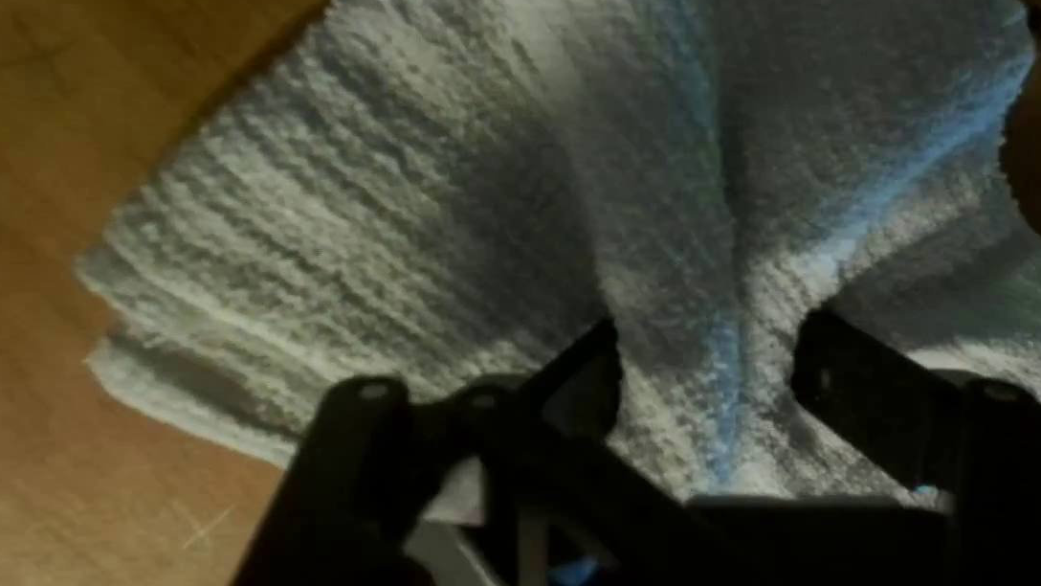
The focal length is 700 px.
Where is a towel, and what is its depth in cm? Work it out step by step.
Location: (633, 110)
Edge pixels: (133, 197), (1010, 197)
Apparent span = 1010 - 133 = 877 px
True span ≈ 18.0 cm
Distance from the camera = focal length * true span / apparent span = 700 * 18.0 / 877 = 14.4 cm
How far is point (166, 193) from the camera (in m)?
0.134
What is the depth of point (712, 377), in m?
0.141
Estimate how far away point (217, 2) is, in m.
0.133
